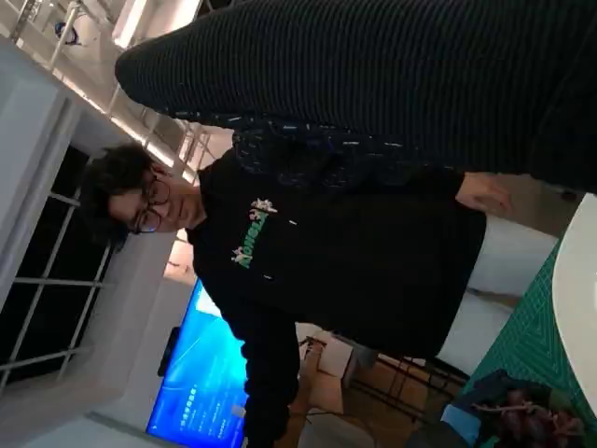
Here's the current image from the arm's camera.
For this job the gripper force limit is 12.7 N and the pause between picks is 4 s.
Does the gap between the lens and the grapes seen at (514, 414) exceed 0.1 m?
yep
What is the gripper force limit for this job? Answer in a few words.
12.7 N
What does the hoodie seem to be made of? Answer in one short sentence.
It seems to be made of soft fabric.
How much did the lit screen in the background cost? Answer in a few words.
Can't tell from the photo.
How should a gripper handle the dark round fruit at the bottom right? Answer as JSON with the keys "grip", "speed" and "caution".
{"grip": "gentle", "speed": "slow", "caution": "avoid squeezing or crushing the fruit"}
